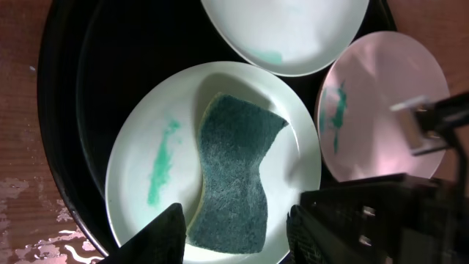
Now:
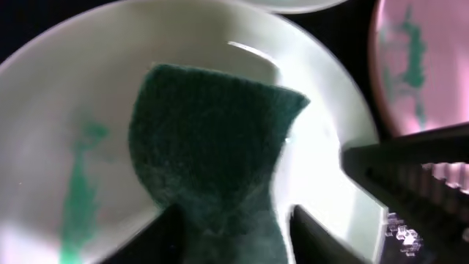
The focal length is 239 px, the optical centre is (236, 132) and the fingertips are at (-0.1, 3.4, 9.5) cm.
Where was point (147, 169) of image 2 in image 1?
[208, 144]
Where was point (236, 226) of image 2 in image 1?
[248, 178]
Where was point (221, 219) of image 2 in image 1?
[244, 174]
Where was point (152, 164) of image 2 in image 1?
[212, 142]
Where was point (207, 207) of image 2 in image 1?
[237, 167]
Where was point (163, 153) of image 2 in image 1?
[219, 137]
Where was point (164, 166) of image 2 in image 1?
[218, 144]
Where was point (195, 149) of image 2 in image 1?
[236, 138]
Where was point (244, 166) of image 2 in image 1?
[255, 150]
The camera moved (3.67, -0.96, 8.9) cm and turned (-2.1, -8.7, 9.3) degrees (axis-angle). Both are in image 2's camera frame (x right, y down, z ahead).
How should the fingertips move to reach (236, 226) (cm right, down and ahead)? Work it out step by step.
Same point in image 1: (248, 178)
Lens distortion: small
Corrected for the turn = (248, 178) rotated by (2.1, 8.7, -9.3) degrees = (291, 164)
Parallax in y = 164 - 226 = -62 px
Pixels from centre = 164 - 132 = 32 px
Depth = (focal length × move down - pixels from centre × move ahead) / parallax = (239 × (-0.96) - 32 × 8.9) / (-62) = (-229.44 - 284.8) / (-62) = -514.24 / (-62) = 8.3 cm
Right of the camera = (x - centre x) × depth / focal length = (236 - 236) × 8.3 / 239 = 0.0 cm
Down from the camera = (y - centre y) × depth / focal length = (226 - 132) × 8.3 / 239 = 3.3 cm
From the fingertips = (right, down, depth) - fingertips = (0.0, 3.3, 8.3) - (-0.1, 3.4, 9.5) = (0.1, -0.1, -1.2) cm
Between the fingers? yes
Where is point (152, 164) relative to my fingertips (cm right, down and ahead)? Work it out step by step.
Same point in image 1: (212, 142)
Lens distortion: small
Corrected for the turn = (212, 142) rotated by (2.1, 8.7, -9.3) degrees = (249, 134)
Parallax in x = 249 - 152 = 97 px
Pixels from centre = 249 - 236 = 13 px
Depth = (focal length × move right - pixels from centre × move ahead) / parallax = (239 × 3.67 - 13 × 8.9) / 97 = (877.13 - 115.7) / 97 = 761.43 / 97 = 7.8 cm
Right of the camera = (x - centre x) × depth / focal length = (152 - 236) × 7.8 / 239 = -2.7 cm
Down from the camera = (y - centre y) × depth / focal length = (164 - 132) × 7.8 / 239 = 1.0 cm
From the fingertips = (right, down, depth) - fingertips = (-2.7, 1.0, 7.8) - (-0.1, 3.4, 9.5) = (-2.6, -2.4, -1.7) cm
Between the fingers? no
